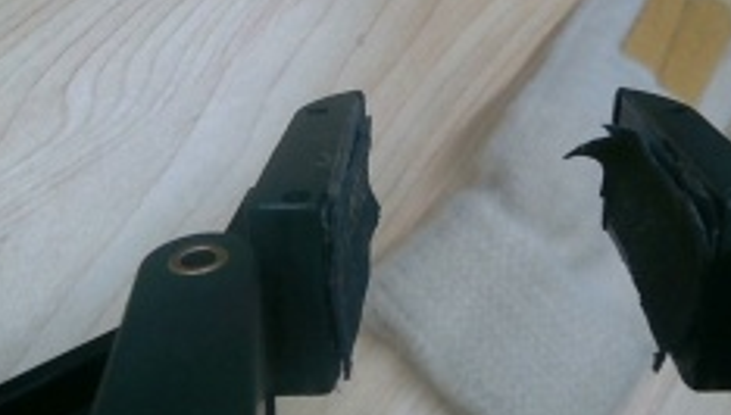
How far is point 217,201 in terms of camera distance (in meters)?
0.206

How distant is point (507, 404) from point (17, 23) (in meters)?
0.184

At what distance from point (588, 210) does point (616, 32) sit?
0.253 feet

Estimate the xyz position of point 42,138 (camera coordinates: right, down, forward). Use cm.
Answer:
(-9.1, -2.0, 20.4)

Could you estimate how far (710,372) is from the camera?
0.081 m

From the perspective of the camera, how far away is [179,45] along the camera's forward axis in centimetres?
22.2

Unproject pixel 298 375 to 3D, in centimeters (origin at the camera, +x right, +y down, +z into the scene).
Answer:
(-0.8, 2.1, 8.7)

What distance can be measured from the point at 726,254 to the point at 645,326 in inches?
5.58

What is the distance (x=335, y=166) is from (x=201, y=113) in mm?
137

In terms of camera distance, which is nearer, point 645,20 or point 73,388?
point 73,388

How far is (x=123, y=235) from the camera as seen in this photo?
19.8 cm

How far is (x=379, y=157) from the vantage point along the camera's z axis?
0.219 m

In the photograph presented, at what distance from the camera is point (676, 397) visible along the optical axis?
20.7 cm

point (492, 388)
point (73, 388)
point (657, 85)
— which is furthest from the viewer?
point (657, 85)

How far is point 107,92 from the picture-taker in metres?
0.213

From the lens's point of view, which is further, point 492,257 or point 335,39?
point 335,39

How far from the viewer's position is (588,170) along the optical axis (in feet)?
0.644

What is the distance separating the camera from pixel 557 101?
7.85 inches

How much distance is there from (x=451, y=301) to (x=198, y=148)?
0.089 meters

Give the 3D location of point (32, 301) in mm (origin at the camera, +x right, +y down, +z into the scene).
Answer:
(-85, 24, 188)

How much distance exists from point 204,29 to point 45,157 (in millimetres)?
63

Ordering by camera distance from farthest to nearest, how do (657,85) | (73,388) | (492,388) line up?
(657,85), (492,388), (73,388)
